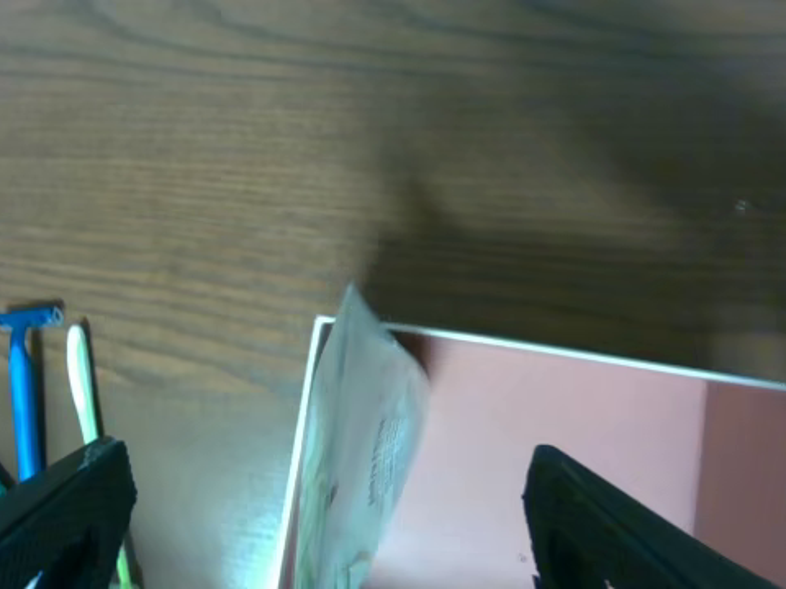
**Question:** Would a rightward sideways sweep of the gripper, in the camera's view, be the direction that could clip the toothbrush at pixel 81,367?
**Answer:** no

**Question:** Gripper's trailing side when heading for the toothbrush at pixel 81,367, camera view: right or left?
**Answer:** right

